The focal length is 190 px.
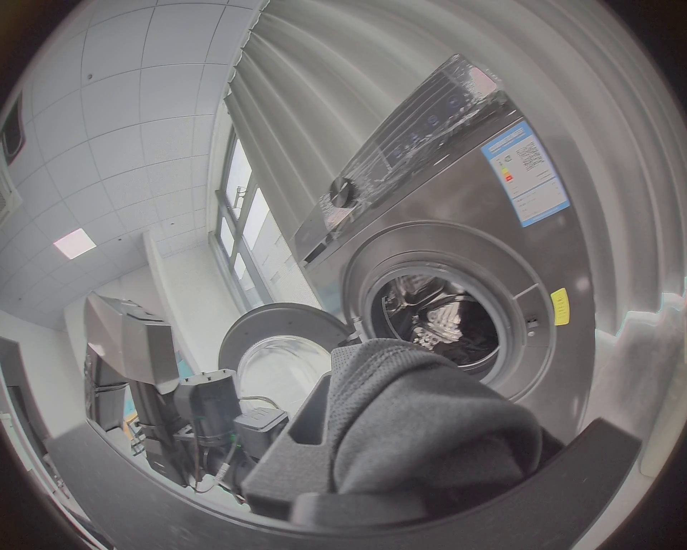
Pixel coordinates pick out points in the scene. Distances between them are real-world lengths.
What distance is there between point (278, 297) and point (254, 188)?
4.687ft

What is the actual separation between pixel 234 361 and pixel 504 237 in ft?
2.095

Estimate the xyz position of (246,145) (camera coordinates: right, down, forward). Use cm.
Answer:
(-78.7, -103.6, 120.2)

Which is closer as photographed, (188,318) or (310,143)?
(310,143)

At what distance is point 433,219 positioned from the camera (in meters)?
0.247

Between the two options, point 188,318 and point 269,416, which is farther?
point 188,318

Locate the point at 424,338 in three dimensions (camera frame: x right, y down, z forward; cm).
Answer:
(28.5, 22.8, 61.1)

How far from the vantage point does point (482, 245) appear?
0.215 metres

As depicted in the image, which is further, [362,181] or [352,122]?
[352,122]

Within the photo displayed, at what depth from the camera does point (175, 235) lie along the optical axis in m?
2.673

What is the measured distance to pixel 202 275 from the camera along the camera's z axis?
3290mm

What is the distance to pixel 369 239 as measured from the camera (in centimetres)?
34.4

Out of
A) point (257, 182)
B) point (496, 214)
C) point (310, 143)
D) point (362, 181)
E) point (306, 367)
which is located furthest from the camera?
point (257, 182)

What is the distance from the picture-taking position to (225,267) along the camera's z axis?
343.9cm

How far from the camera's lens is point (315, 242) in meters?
0.452

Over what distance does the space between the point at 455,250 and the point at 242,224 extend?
2742mm

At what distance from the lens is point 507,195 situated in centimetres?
16.6

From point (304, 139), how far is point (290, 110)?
0.239 m

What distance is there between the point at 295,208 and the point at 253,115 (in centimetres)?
86.0

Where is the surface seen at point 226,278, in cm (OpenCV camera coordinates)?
(-240.8, 6.6, 341.0)

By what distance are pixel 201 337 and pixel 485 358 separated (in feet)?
13.587

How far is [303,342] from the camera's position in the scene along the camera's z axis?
453 millimetres

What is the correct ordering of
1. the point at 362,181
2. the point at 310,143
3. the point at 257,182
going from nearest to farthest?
the point at 362,181 < the point at 310,143 < the point at 257,182
